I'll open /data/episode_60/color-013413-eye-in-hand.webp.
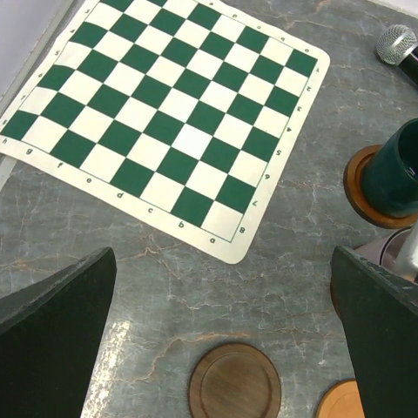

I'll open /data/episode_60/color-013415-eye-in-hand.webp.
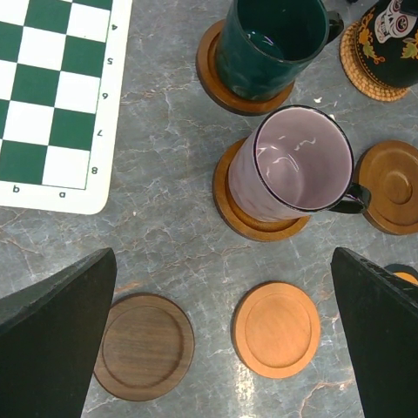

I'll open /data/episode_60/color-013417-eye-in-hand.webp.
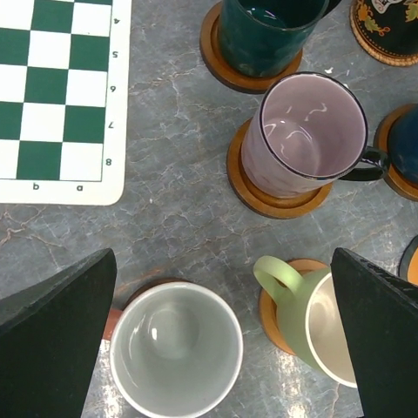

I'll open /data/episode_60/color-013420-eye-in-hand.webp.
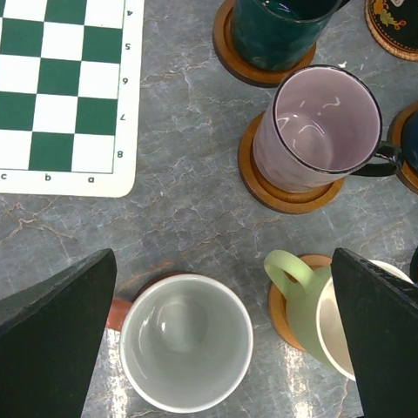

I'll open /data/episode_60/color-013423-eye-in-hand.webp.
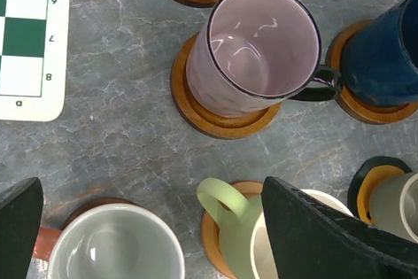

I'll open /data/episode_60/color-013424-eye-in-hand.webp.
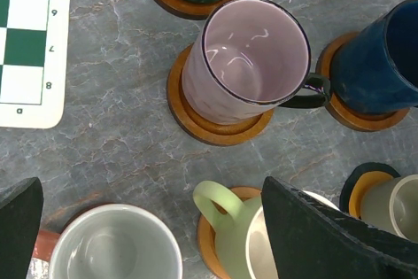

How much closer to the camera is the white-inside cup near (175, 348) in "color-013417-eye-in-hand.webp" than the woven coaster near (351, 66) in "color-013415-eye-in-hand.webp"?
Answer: 12.1 cm
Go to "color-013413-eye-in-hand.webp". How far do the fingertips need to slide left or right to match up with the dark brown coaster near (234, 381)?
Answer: right: 0.8 cm
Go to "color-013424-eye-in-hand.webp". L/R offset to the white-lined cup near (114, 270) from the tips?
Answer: left: 3.4 cm
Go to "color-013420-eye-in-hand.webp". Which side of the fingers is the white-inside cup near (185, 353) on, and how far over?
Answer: left: 3.3 cm
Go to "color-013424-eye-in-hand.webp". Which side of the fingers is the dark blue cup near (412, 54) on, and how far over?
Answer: right: 25.5 cm
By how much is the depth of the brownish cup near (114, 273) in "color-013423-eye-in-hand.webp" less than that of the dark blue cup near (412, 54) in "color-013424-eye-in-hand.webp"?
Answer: 5.8 cm
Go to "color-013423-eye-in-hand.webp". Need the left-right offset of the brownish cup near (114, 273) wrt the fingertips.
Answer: left: 3.3 cm
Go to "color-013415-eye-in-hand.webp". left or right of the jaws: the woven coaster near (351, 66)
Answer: right
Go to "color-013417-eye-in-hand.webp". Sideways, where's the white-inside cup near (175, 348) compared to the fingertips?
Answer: left: 4.3 cm
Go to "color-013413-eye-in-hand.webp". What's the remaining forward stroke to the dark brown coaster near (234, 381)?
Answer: 2.1 cm
